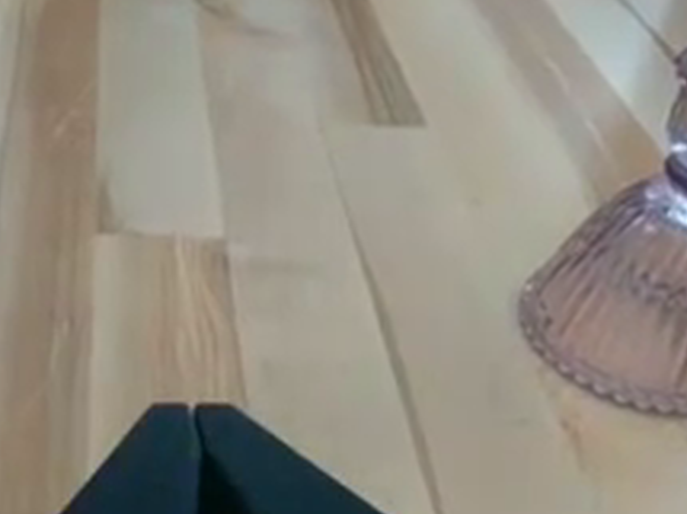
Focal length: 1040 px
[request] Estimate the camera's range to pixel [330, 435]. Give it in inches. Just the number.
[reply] 11.8
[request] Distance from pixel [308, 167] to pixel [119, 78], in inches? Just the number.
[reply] 3.9
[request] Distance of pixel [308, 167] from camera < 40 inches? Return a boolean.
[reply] True
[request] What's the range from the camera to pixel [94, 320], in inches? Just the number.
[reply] 12.5
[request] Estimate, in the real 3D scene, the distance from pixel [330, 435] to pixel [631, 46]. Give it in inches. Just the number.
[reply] 12.7
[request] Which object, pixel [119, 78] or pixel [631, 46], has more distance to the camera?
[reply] pixel [631, 46]
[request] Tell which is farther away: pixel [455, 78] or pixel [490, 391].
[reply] pixel [455, 78]
